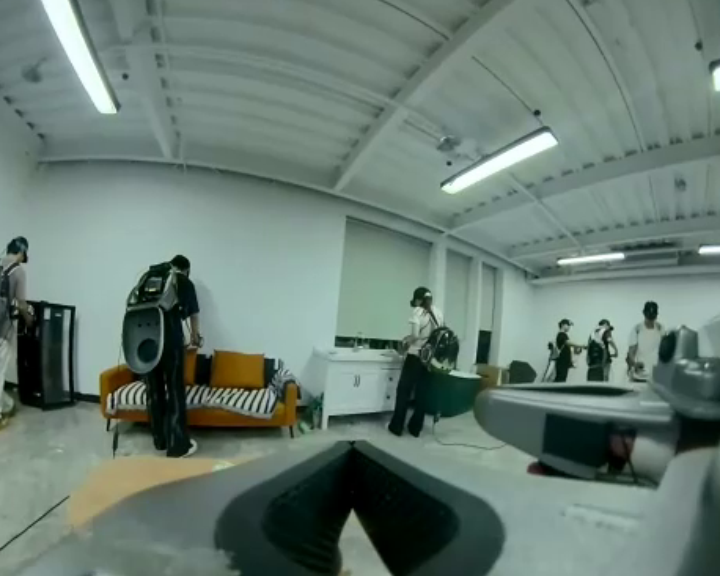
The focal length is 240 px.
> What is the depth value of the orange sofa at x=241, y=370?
1.96 m
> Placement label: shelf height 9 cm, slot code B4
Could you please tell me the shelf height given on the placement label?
9 cm
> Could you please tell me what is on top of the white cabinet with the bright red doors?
The cabinet's doors are white rather than red, and a few small items sit on top of it.
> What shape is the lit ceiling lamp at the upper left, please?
It is a long, narrow rectangle.
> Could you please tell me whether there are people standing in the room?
Yes, there are.
